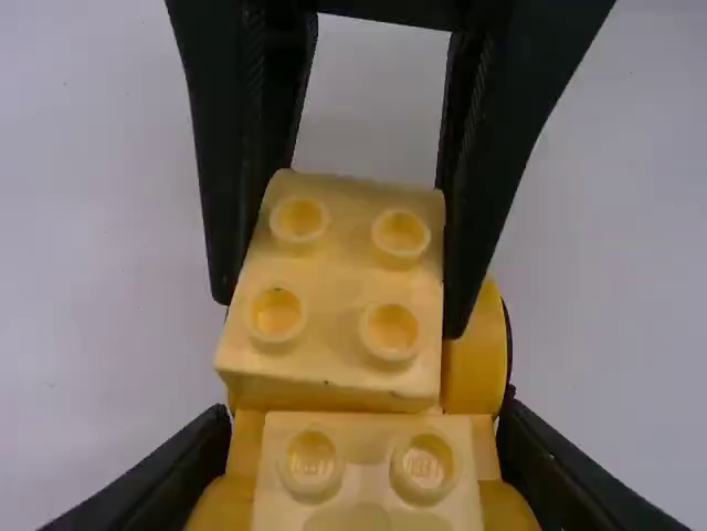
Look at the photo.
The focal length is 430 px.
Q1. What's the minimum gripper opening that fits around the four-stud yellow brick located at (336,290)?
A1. 3.2 centimeters

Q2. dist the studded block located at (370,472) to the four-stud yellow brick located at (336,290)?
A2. 2.6 centimeters

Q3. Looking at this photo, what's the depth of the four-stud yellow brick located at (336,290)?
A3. 6.7 centimeters

